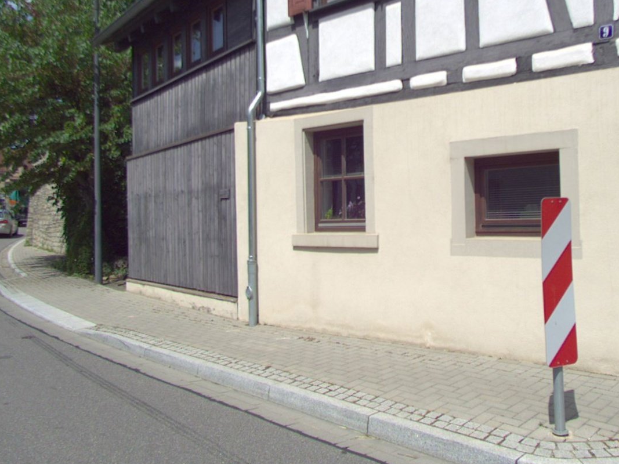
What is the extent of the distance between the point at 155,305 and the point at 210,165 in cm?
290

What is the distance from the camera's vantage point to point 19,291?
12.5 m

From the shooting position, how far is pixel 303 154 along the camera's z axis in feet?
22.4

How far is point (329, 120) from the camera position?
6.46 meters

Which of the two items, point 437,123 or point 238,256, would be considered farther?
point 238,256

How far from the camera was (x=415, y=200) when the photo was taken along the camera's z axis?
5.71 meters

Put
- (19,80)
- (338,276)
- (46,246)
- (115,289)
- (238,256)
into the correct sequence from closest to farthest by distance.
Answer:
(338,276) < (238,256) < (19,80) < (115,289) < (46,246)

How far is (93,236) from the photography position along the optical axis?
1423 cm

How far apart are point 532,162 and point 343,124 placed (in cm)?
215

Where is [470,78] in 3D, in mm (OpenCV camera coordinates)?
(1565, -1445, 5466)

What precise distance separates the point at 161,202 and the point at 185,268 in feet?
4.72

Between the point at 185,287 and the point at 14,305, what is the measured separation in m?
3.67

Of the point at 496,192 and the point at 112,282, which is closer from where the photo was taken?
the point at 496,192

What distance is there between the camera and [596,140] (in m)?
4.49

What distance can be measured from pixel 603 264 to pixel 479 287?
112cm

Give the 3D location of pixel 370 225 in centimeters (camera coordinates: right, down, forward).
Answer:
(66, -7, 612)

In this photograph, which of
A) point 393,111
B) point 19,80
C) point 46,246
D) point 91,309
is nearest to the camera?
point 393,111

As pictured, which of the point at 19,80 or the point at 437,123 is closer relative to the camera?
the point at 437,123

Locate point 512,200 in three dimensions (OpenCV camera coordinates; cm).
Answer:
(188, -28, 522)

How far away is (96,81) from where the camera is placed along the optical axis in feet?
49.6

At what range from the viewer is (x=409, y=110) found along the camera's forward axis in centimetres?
576

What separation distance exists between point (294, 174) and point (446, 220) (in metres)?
2.15

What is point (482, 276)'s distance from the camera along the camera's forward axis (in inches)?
204
